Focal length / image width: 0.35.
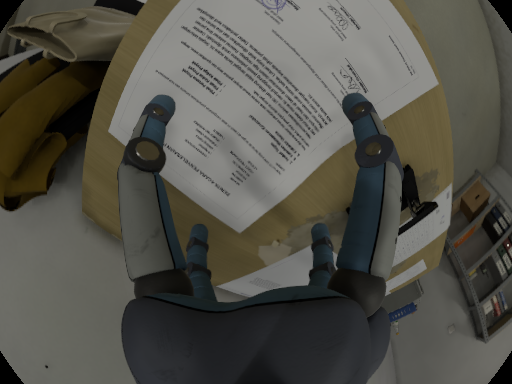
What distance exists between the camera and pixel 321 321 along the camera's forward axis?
0.023m

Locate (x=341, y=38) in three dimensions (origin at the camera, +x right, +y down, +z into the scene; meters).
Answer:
(0.072, -0.129, 0.101)

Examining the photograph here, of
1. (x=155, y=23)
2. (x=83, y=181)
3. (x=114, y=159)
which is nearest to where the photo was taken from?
(x=155, y=23)

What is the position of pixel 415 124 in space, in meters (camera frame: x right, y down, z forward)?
(0.187, -0.079, 0.144)

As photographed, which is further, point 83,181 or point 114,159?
point 83,181

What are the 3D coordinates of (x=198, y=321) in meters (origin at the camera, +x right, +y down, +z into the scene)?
(-0.013, 0.029, 0.032)

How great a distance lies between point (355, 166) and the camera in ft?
0.612

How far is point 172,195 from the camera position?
21.8cm

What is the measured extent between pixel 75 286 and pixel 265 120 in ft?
1.347

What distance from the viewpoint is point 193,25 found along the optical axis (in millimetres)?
99

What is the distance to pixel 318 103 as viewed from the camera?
143 millimetres

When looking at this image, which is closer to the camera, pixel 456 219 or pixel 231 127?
pixel 231 127

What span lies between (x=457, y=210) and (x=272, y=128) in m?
2.672

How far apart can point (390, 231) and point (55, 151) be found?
381 millimetres

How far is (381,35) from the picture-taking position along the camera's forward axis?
0.088 meters

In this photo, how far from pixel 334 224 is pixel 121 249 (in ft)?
1.349

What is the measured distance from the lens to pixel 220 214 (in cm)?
21.3

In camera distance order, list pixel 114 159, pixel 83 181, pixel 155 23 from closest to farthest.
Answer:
pixel 155 23 < pixel 114 159 < pixel 83 181

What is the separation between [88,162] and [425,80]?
1.377 ft

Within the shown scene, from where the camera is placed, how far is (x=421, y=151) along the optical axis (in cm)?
16.5

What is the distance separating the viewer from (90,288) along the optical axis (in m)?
0.200

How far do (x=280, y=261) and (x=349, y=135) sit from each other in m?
0.249

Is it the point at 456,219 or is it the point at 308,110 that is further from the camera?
the point at 456,219
